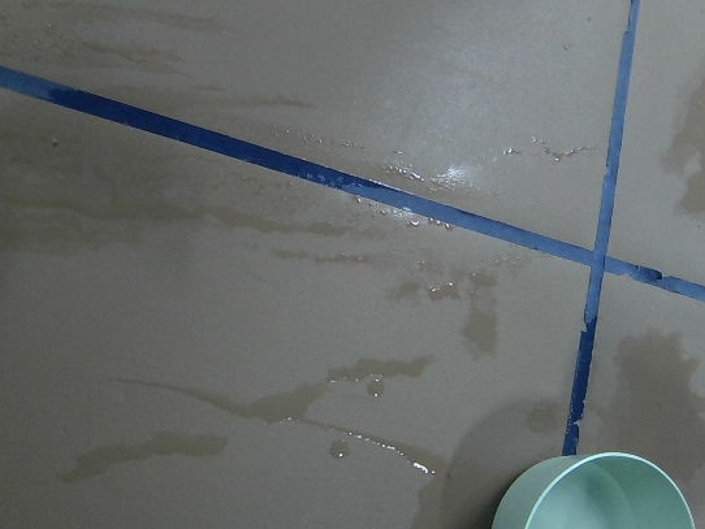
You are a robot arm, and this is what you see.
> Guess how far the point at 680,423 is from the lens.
That's 394 mm.
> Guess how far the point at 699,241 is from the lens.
That's 412 mm.
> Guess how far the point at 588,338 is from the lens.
That's 376 mm.
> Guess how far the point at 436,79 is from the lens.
That's 357 mm.
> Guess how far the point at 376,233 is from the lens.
That's 336 mm.
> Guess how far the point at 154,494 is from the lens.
That's 288 mm.
